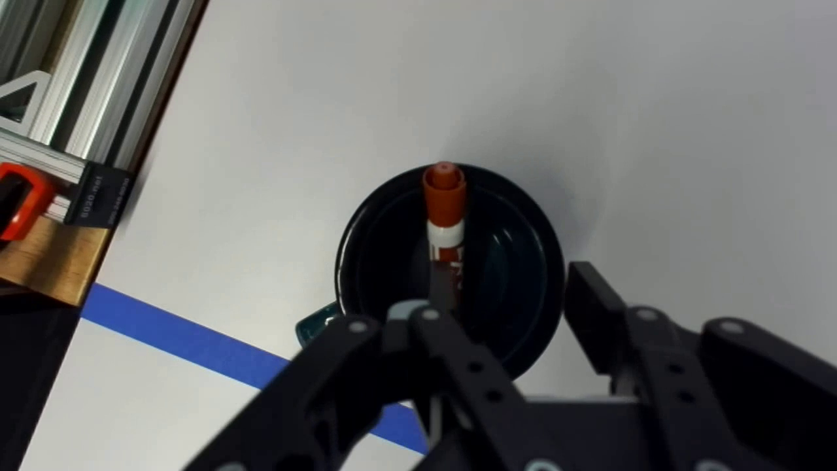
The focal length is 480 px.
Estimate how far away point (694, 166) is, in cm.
30.8
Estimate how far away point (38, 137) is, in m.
0.276
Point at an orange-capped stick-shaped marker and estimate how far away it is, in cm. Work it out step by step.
Pixel: (443, 178)
Endpoints: (428, 239), (463, 239)
Apparent size = 463 − 428 = 35 px
Physical size ≈ 1.5 cm
Distance = focal length × physical size / apparent size = 480 × 1.5 / 35 = 20.6 cm
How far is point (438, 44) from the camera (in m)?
0.312
